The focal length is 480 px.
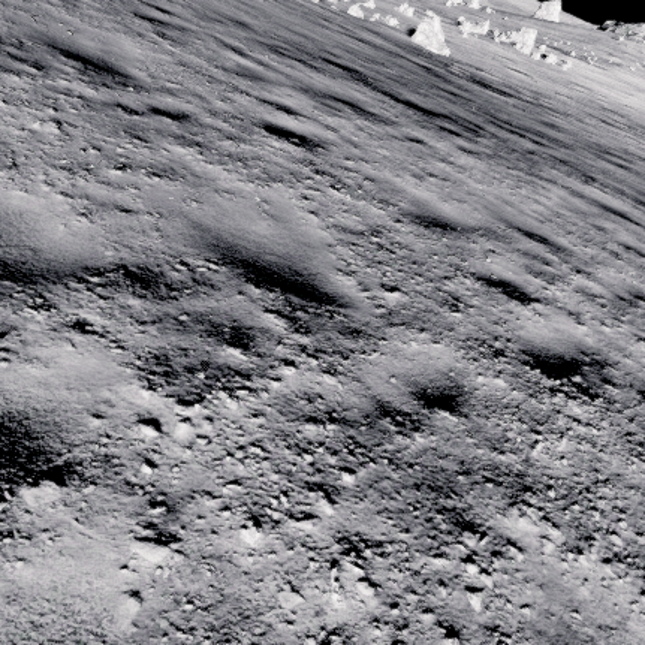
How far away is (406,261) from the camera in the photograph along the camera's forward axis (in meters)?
4.29

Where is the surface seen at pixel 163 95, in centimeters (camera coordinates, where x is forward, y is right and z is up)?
(546, -179, 261)

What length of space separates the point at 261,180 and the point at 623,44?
5836 centimetres

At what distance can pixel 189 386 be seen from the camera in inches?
98.2

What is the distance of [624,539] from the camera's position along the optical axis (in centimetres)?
261

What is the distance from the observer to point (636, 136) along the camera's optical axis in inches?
794

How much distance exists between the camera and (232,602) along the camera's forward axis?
72.1 inches

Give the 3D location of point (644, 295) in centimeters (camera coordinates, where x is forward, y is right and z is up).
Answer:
(568, 404, 35)

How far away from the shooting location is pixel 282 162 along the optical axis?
5.09 m

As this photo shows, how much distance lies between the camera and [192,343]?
8.93 feet

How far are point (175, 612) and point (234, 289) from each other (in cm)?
188

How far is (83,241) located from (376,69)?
10829mm

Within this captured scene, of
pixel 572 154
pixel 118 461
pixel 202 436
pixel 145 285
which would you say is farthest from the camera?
pixel 572 154

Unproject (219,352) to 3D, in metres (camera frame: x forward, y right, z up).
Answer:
(2.74, -0.56, -0.16)

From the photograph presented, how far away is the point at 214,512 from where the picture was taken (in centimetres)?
206

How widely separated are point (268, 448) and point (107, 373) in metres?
0.85

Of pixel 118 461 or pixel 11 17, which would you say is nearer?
pixel 118 461

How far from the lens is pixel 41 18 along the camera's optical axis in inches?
239

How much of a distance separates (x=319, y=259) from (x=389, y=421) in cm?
157

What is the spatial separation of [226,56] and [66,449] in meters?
7.45

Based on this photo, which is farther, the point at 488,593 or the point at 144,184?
the point at 144,184

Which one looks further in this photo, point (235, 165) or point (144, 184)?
point (235, 165)

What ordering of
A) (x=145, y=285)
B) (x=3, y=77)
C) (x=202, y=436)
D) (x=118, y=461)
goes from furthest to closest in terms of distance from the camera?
(x=3, y=77) > (x=145, y=285) > (x=202, y=436) > (x=118, y=461)
